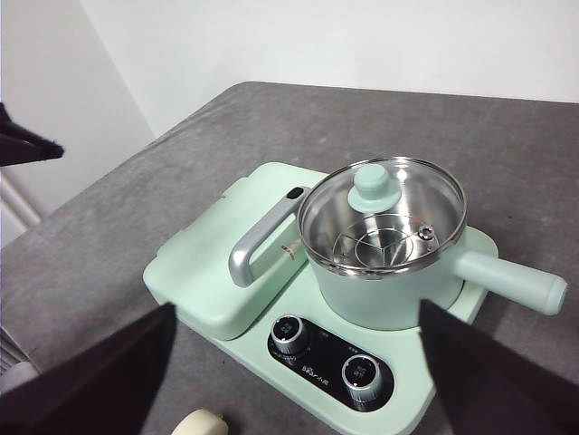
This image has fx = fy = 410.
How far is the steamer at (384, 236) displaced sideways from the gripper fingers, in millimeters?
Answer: 85 millimeters to the right
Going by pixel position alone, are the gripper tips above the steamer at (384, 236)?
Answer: no
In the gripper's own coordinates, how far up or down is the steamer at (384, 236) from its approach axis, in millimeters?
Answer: 89 millimeters down
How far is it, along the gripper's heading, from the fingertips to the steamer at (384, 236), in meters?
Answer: 0.256 meters
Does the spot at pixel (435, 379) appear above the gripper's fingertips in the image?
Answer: no
